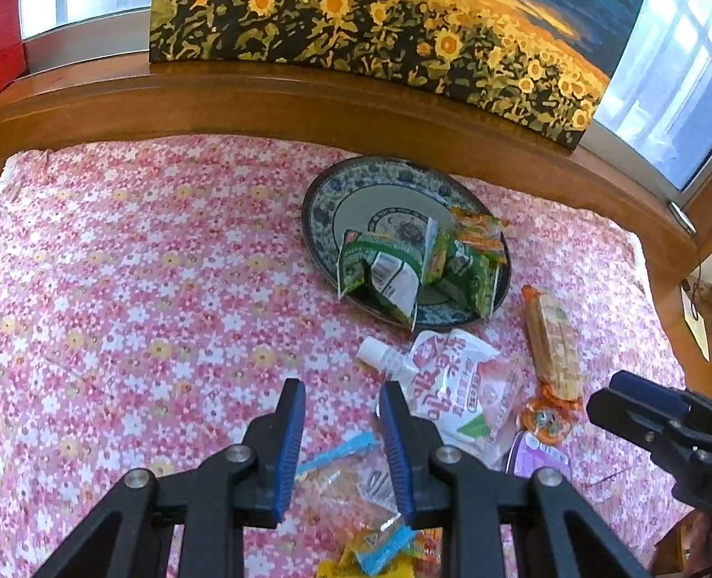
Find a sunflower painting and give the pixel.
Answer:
(380, 21)

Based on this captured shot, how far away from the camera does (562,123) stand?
31.7 cm

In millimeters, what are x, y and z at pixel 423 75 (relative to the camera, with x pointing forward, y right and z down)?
(277, 68, -208)

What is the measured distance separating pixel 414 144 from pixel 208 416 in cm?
27.9

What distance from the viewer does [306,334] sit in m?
0.199

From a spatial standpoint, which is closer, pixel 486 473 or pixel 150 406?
pixel 486 473

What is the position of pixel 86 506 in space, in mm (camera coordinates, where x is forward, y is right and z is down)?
(100, -132, 107)

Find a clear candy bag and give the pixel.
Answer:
(348, 484)

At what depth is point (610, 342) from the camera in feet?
0.869

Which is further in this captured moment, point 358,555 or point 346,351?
point 346,351

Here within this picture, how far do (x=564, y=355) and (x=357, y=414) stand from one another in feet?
0.552

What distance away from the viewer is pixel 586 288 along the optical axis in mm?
317

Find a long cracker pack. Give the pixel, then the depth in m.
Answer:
(551, 351), 0.220 m

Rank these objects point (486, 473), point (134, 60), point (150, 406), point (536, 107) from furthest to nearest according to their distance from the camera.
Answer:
1. point (536, 107)
2. point (134, 60)
3. point (150, 406)
4. point (486, 473)

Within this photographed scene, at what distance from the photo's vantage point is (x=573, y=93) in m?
0.284

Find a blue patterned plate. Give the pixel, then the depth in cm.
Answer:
[331,192], 27.1 cm

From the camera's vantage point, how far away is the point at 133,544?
40 mm

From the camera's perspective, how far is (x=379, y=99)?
26.2 cm

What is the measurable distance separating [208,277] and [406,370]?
0.447 ft

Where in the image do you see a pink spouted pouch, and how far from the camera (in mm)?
[452,384], 170 mm

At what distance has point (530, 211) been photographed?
33.3 centimetres

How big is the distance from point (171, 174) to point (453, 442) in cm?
27.7
